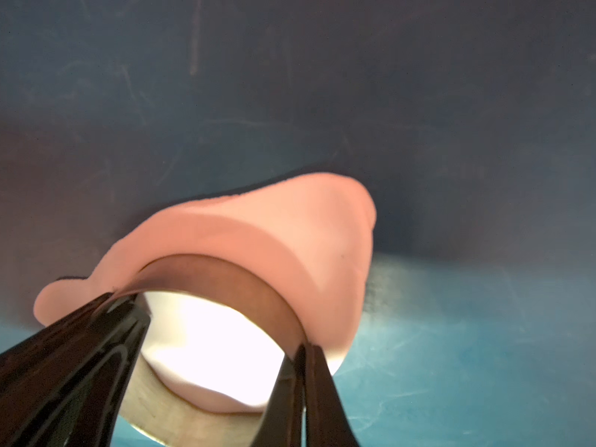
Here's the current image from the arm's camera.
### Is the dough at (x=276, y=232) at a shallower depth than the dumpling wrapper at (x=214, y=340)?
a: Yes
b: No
a

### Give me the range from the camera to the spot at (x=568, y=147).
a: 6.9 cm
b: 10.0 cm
a

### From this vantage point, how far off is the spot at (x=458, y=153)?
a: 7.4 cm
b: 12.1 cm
a

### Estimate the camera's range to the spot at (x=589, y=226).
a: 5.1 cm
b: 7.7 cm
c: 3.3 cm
b

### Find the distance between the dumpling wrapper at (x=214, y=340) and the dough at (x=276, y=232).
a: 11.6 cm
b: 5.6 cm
b

